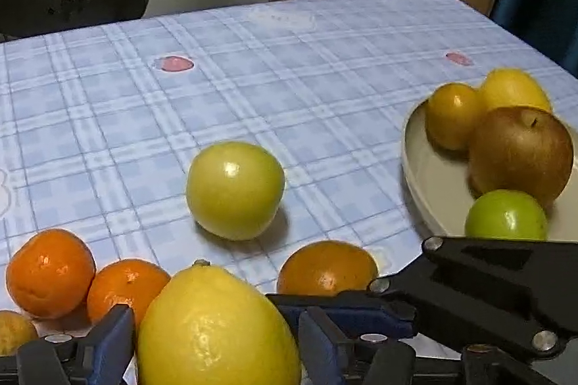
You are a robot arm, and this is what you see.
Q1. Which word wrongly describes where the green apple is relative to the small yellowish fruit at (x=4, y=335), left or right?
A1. left

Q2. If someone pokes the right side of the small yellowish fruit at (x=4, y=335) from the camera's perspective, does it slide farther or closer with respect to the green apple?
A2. farther

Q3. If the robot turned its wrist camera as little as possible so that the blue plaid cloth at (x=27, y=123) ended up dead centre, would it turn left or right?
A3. left

